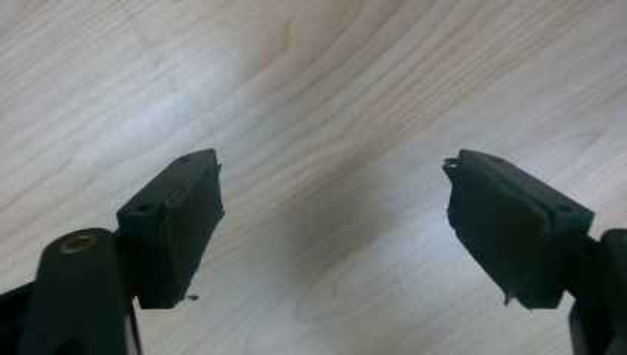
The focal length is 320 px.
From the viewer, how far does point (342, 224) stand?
15.9cm

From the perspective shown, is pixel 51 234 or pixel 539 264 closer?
pixel 539 264

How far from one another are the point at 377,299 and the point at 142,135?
14.4cm

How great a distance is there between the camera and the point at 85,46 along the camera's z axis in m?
0.167

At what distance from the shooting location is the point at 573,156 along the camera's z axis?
15.8 cm

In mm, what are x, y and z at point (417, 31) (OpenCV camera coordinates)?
(53, -75, 164)

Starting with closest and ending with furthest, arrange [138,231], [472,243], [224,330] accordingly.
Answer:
1. [138,231]
2. [472,243]
3. [224,330]

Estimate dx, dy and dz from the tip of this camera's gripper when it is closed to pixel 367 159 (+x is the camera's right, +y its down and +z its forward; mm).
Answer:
(22, -5, 53)

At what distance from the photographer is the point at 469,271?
15.6cm

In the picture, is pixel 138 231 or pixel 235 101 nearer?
pixel 138 231

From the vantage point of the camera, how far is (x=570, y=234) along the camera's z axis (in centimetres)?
6.8

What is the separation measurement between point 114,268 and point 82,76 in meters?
0.151

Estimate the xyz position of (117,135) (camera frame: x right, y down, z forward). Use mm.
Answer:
(-101, -22, 164)

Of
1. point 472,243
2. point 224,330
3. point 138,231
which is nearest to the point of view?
point 138,231

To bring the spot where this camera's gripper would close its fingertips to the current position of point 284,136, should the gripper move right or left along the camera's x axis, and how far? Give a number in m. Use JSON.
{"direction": "left", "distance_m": 0.019}

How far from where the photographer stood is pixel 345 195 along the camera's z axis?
160 millimetres

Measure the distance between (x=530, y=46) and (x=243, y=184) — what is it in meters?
0.162

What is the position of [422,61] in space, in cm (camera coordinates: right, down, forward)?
(5.5, -5.9, 16.3)

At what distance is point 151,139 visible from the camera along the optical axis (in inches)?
6.44

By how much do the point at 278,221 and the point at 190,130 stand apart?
0.065 m

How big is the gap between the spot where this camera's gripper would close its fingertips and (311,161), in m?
0.054

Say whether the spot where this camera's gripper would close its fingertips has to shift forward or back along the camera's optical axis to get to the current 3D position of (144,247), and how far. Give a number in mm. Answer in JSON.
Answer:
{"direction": "back", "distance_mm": 36}

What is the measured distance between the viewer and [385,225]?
158 mm

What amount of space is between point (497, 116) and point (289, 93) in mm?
106

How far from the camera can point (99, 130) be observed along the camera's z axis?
0.540 feet

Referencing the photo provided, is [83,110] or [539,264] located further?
[83,110]

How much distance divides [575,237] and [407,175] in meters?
0.093
